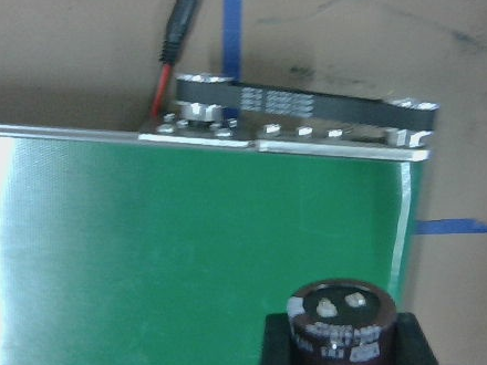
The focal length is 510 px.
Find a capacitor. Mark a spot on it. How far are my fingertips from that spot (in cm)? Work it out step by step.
Where the fingertips would meet: pixel (340, 344), depth ≈ 16.0 cm
Capacitor: pixel (341, 319), depth ≈ 13.6 cm
Ahead = object depth − fingertip depth = 13.6 − 16.0 = -2.4 cm
Right of the fingertips ≈ -0.1 cm
Down from the fingertips ≈ -1.6 cm
Distance = √(ahead² + right² + down²) = √((-2.4)² + (-0.1)² + (-1.6)²) = 2.9 cm
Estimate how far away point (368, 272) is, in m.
0.229
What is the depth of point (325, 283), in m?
0.152
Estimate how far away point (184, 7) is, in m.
0.249
